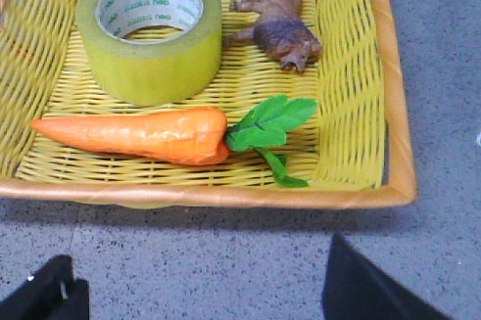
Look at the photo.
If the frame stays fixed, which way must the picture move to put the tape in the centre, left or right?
right
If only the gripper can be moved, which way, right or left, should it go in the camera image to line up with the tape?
left
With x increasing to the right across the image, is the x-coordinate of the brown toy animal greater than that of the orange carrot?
yes
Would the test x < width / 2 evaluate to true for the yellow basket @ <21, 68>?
yes
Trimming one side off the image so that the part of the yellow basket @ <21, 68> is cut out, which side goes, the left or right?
left
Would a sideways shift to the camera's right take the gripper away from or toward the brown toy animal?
toward
